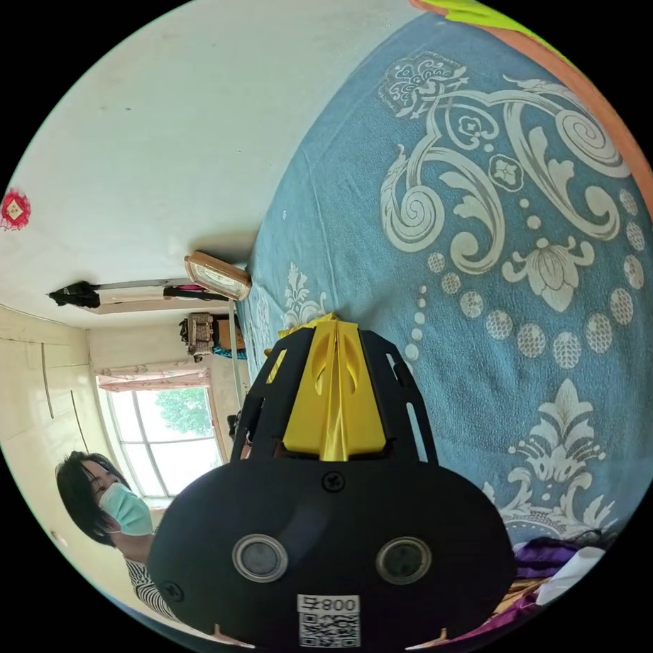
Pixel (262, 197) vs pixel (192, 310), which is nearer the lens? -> pixel (262, 197)
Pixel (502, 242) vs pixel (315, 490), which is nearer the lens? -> pixel (315, 490)
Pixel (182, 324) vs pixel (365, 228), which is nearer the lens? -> pixel (365, 228)
